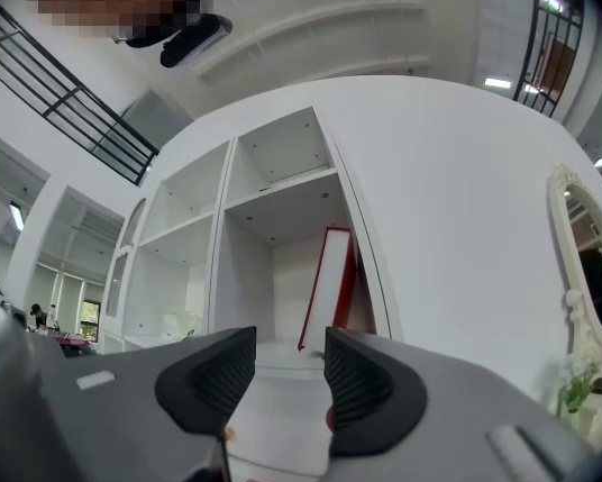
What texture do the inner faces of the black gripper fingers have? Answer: Ribbed, with parallel ridges
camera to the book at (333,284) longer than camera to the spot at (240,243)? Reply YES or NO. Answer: NO
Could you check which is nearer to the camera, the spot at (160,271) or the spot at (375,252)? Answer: The spot at (375,252), I think.
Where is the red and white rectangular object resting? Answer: It is leaning inside a compartment of the white shelving unit.
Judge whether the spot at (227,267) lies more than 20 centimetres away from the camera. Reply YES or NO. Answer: YES
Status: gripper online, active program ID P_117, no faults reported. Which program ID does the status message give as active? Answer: The active program ID is P_117.
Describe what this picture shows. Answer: A wide-angle view from behind a grey gripper with black ribbed fingers looks up at a white shelving unit in a bright room with a white wall, black railings and an ornate mirror.
